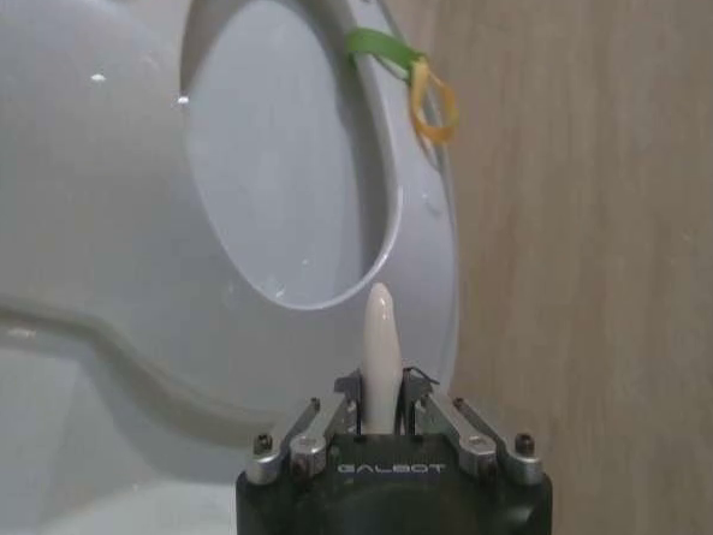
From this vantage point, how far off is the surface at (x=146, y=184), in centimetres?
around 24cm
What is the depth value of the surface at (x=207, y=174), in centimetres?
around 34cm
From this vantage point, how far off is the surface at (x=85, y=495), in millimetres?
around 239mm
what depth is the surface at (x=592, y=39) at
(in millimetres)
around 687mm
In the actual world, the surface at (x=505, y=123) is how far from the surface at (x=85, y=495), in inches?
around 31in
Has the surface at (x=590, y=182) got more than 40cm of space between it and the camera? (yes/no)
yes
